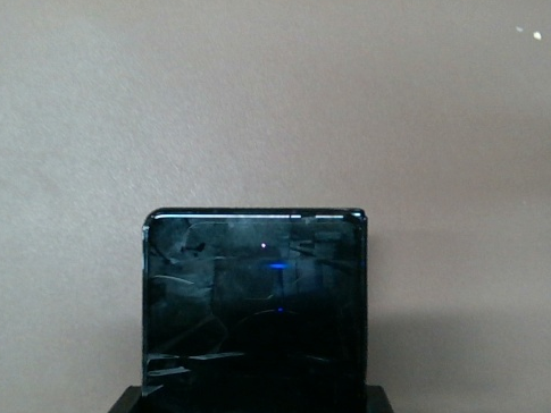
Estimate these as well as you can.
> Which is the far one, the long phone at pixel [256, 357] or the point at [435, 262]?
I'd go with the point at [435, 262].
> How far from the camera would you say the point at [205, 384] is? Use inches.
5.0in from the camera.
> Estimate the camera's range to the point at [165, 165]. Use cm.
16.8cm or so.
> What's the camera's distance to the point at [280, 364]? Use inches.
Estimated at 5.0in.
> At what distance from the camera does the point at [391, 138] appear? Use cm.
The depth is 17.7cm.
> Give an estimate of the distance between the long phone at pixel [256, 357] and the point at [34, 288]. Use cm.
Best guess: 8.9cm.
